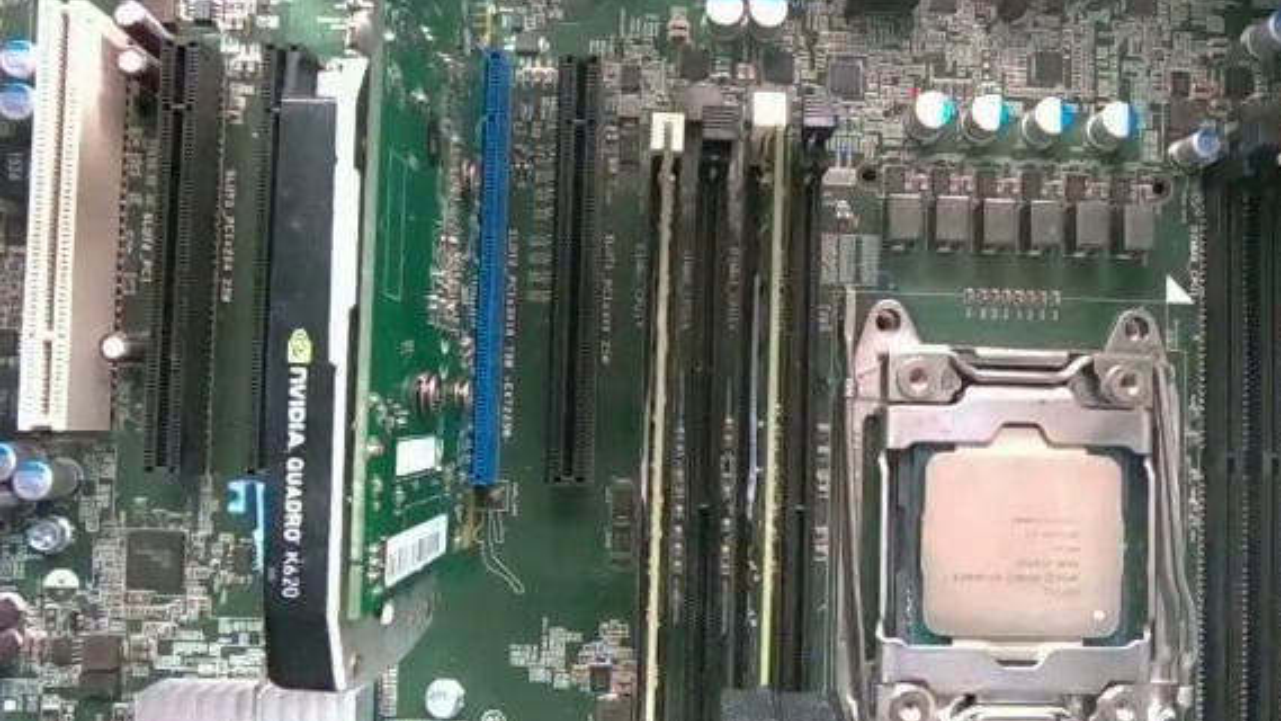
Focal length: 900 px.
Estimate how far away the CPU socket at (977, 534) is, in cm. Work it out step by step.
Real size ≈ 7.5 cm
Opposite edges: (842, 531), (1179, 540)
Size in the image = √((1179 - 842)² + (540 - 531)²) = 337 px
Depth = focal length · real size / size in the image = 900 · 7.5 / 337 = 20.0 cm
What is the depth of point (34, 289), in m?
0.173
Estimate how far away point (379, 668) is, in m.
0.139
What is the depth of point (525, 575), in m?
0.191
